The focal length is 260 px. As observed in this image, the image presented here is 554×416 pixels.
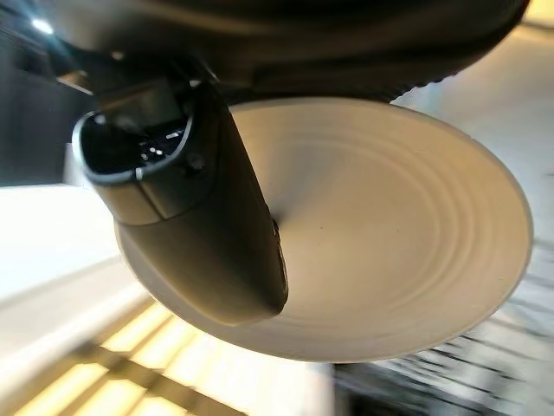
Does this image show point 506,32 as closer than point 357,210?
Yes

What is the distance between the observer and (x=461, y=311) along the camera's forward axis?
13.3 centimetres

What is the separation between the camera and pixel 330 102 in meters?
0.08

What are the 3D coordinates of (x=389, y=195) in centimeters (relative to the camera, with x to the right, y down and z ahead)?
(4.7, -0.9, 10.9)

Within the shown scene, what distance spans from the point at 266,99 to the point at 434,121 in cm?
5.3

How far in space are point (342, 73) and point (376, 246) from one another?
8.7 cm

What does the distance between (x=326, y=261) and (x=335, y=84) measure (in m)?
0.09

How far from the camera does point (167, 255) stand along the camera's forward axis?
0.07 meters

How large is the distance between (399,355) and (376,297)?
0.154ft

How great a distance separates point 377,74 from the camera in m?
0.07

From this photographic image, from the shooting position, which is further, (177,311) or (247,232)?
(177,311)

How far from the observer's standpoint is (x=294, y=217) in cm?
12.8

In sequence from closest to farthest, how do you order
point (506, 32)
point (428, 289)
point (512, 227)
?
point (506, 32), point (512, 227), point (428, 289)

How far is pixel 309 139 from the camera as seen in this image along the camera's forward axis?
0.312ft

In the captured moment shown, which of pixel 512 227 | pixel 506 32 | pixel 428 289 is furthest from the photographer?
pixel 428 289

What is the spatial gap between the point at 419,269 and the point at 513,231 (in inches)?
1.69

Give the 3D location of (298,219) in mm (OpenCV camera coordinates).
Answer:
(10, 1, 128)

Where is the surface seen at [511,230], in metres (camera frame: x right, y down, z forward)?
(0.091, 0.005, 0.101)

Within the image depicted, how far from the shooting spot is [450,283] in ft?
0.43

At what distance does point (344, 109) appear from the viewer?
8.1cm

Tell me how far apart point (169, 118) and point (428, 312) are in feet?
0.51

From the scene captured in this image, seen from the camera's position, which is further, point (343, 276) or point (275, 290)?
point (343, 276)

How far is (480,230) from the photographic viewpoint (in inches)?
4.22
